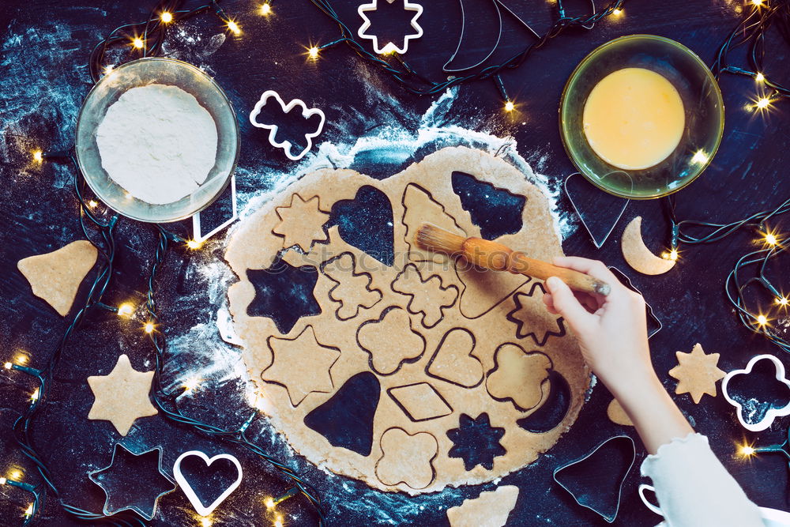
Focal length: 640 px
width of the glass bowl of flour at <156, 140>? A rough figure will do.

6 inches

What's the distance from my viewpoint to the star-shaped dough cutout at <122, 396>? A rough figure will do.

24 inches

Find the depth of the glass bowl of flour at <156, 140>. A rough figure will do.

23 inches

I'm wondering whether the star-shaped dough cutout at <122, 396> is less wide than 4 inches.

yes

